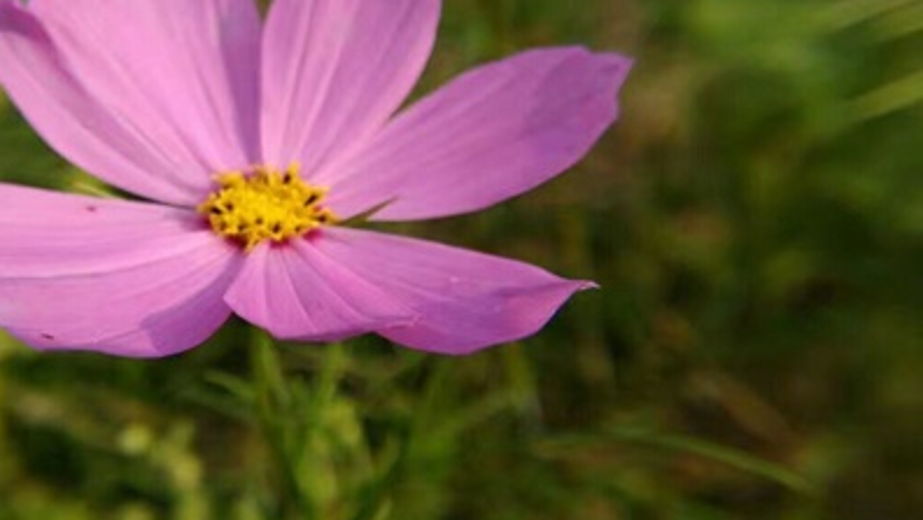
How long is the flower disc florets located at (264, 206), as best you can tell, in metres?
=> 0.013 m
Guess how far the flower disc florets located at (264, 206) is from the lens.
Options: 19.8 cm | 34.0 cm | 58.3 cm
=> 19.8 cm
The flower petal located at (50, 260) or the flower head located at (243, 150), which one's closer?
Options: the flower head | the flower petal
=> the flower petal
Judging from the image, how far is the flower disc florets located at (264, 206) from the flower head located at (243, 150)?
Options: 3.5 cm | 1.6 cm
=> 1.6 cm
